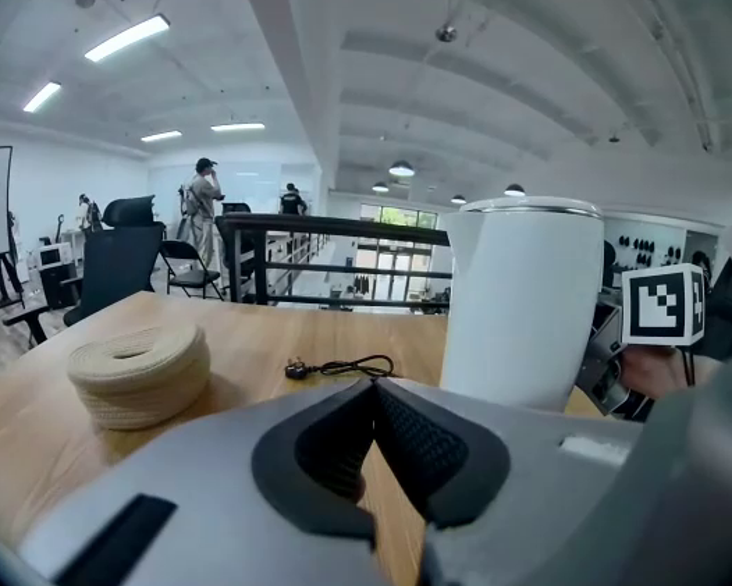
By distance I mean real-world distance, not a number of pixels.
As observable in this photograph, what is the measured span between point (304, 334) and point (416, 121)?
16.481ft

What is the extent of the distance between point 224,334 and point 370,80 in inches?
171.37

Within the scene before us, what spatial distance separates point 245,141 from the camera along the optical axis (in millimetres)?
3731

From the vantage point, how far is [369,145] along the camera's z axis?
4932mm

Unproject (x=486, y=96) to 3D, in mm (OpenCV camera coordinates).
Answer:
(2116, -3421, 2423)

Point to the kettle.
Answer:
(523, 298)

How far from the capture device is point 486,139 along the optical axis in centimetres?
368.6

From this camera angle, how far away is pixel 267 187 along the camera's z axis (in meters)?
4.54

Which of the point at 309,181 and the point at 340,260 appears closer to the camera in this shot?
the point at 309,181

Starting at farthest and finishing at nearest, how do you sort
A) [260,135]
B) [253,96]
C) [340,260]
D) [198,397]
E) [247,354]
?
[340,260], [260,135], [253,96], [247,354], [198,397]

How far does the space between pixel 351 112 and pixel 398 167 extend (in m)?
1.70

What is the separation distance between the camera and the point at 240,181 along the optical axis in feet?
14.31

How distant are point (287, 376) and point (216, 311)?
329 mm

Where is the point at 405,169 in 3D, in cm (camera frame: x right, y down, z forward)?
(75.8, -239.1, 358.6)

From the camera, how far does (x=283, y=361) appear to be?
1.284ft

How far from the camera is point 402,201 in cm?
662.0

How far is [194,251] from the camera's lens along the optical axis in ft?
4.75

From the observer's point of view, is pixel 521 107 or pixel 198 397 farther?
pixel 521 107
